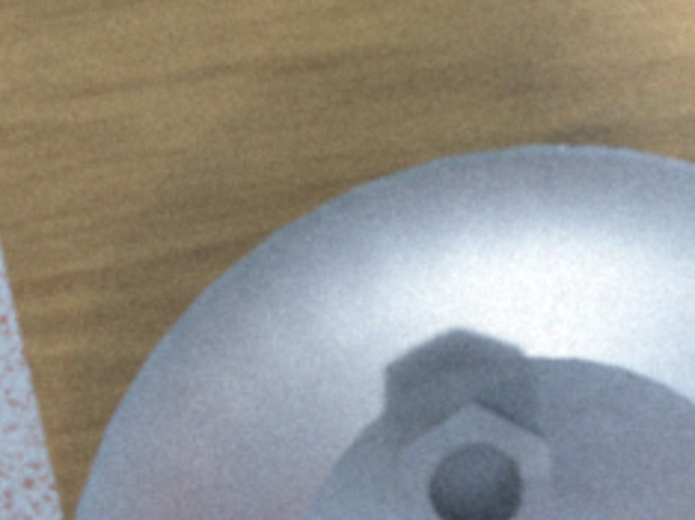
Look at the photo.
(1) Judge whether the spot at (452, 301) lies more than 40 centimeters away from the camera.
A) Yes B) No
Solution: B)
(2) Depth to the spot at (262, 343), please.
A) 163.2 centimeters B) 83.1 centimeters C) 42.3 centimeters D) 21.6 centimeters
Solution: D)
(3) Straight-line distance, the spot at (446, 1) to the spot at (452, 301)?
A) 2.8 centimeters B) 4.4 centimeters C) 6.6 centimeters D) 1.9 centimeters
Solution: C)
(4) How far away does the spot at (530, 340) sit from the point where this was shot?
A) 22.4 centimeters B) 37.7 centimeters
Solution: A)
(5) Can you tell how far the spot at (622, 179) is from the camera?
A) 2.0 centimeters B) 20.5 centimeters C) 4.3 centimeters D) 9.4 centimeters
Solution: B)
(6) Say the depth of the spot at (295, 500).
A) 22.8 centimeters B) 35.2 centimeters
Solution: A)
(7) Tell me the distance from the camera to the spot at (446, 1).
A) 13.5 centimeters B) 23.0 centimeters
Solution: B)
